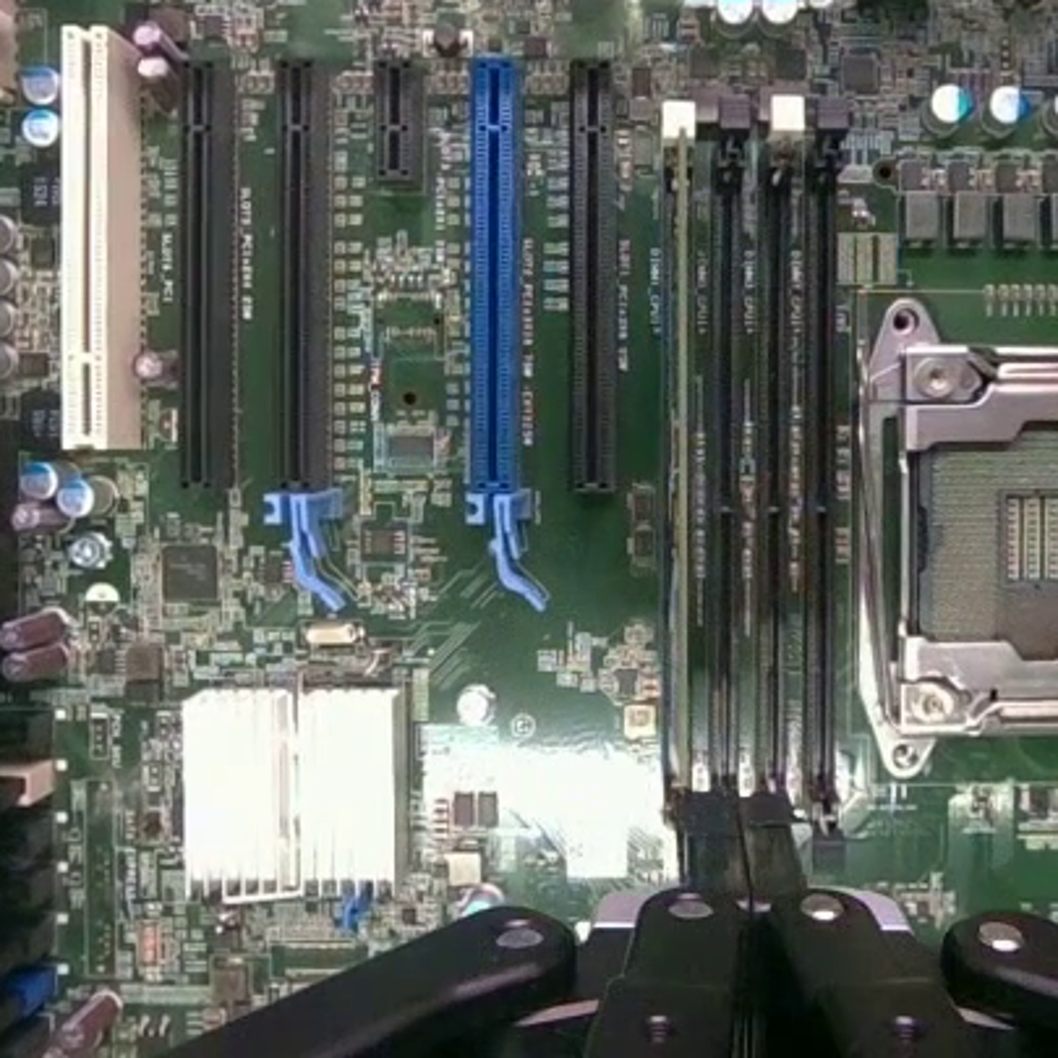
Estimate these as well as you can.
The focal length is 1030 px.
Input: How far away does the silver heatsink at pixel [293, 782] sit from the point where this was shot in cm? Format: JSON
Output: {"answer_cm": 21.4}
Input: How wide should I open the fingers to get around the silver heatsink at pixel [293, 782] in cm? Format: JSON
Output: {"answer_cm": 4.4}
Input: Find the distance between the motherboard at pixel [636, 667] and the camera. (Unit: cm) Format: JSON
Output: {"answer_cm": 22.4}
